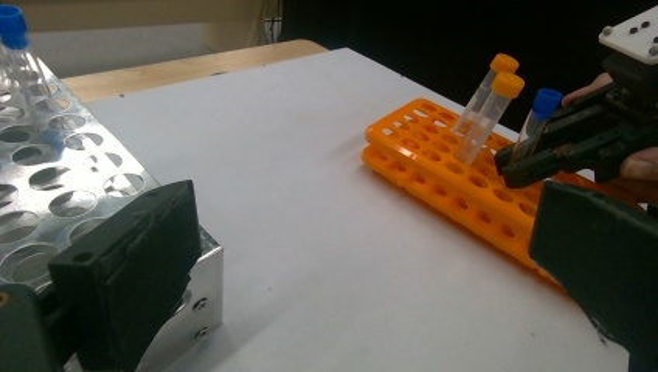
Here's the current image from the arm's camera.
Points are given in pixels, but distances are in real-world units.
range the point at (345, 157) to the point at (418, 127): 8.1 cm.
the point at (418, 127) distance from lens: 34.1 cm.
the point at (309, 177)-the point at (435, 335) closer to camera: The point at (435, 335).
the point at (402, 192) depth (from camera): 33.3 cm.
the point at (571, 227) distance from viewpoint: 7.8 cm.
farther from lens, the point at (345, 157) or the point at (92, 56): The point at (92, 56).
